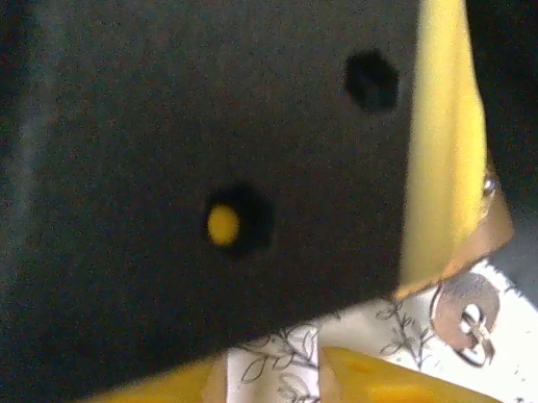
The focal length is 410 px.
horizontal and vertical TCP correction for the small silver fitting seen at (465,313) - Right 0.05 meters and up 0.00 meters.
